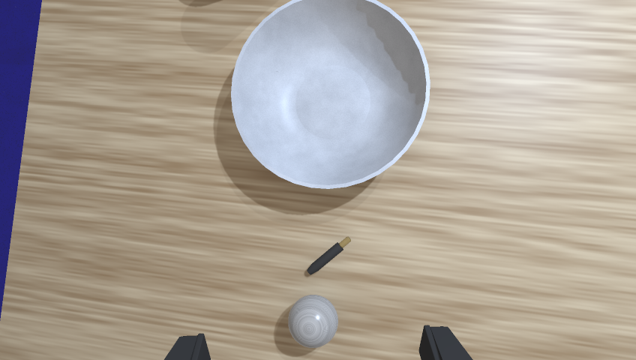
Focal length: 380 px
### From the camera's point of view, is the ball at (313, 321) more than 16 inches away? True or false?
false

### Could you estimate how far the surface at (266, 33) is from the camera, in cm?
Around 32.3 centimeters.

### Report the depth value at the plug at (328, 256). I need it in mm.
Estimated at 337 millimeters.

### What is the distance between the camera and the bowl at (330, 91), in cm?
34.9 centimeters.

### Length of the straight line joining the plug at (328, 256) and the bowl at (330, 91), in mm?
Roughly 151 millimeters in a straight line.

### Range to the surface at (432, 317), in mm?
The depth is 330 millimeters.

